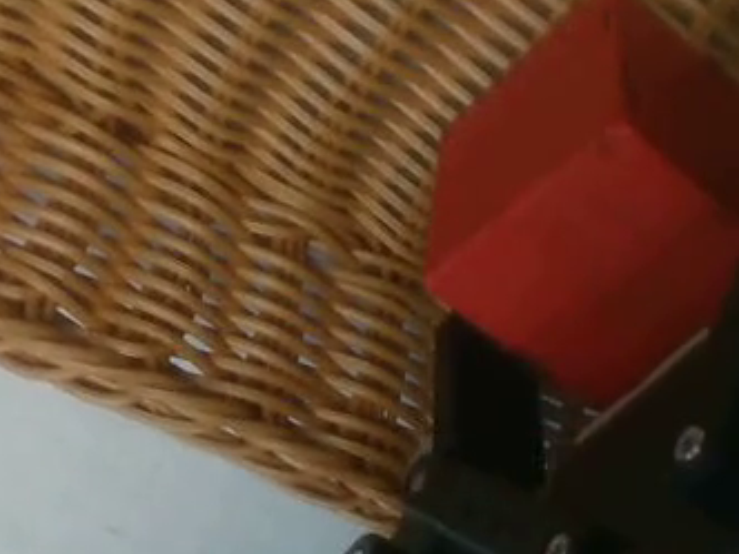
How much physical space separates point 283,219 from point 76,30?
0.185 ft

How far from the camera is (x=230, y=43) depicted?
278 mm

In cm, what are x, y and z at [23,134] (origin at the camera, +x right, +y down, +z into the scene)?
(-7.1, -2.9, 28.8)

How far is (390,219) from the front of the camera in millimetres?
300

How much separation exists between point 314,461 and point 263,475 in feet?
0.04

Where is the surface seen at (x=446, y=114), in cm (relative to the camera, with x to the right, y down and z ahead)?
(1.6, -3.3, 28.0)

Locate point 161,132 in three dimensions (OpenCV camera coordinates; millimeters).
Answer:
(-44, -30, 292)

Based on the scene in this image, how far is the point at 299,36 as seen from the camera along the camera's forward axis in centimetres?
27.5

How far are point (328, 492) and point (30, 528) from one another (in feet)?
0.48

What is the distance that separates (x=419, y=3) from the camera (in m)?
0.27

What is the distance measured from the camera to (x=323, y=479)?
0.937 ft

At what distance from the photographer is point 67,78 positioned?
290mm

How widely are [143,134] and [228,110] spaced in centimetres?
1.9

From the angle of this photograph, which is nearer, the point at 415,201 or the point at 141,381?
the point at 141,381

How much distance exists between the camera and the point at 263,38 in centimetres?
27.7

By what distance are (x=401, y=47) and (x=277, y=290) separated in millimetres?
59

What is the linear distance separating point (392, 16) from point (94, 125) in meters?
0.07

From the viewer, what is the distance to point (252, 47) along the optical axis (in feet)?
0.91

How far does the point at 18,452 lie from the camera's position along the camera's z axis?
0.38 meters
